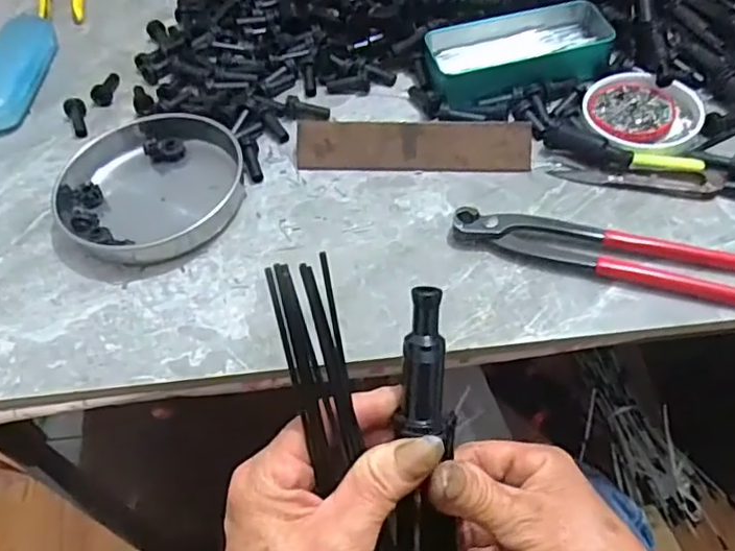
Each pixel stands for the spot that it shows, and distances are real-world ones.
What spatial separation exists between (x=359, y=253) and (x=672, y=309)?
0.211m

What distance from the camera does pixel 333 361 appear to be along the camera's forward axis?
268mm

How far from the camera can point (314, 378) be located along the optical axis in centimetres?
26.6

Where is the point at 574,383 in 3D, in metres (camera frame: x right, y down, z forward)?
(0.385, 0.201, 1.184)

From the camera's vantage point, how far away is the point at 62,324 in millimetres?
449

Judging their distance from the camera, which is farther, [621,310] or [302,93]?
[302,93]

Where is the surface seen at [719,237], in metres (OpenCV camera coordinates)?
(0.244, -0.026, 0.438)

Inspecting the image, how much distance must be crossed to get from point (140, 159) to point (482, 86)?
295 mm

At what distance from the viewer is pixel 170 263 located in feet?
1.555

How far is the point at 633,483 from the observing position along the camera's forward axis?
3.506ft

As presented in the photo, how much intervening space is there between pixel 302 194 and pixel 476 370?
2.369ft

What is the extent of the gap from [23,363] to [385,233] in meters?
0.258

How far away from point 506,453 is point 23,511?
112.7 cm

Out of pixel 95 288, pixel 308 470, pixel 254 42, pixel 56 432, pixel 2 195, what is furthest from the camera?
pixel 56 432

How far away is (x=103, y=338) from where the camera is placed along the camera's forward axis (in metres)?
0.437

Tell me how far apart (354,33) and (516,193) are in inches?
9.33

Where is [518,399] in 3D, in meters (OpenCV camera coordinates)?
(0.285, 0.233, 1.204)

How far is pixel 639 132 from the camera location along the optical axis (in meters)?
0.495

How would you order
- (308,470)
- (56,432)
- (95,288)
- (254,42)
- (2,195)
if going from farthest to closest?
(56,432), (254,42), (2,195), (95,288), (308,470)

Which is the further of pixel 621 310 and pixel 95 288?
pixel 95 288

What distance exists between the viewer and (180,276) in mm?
465

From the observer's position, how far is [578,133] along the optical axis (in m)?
0.486

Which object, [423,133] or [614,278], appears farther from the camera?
[423,133]
